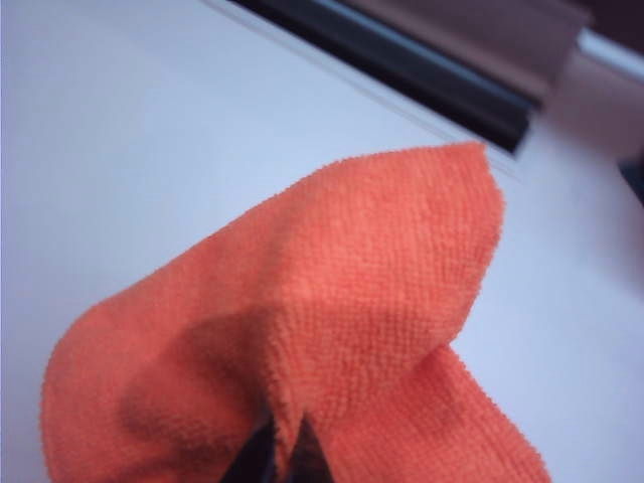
Input: Need depth of the spot at pixel (391, 122) from the camera. (Unit: centimetres)
Output: 35.4
Input: Give me the range from the camera to the spot at pixel (500, 28). (Unit: centimetres)
Output: 36.0
Input: Taking depth into account, what's the distance between the spot at pixel (375, 270) and the spot at pixel (518, 86) (centimetres)?
Output: 33.1
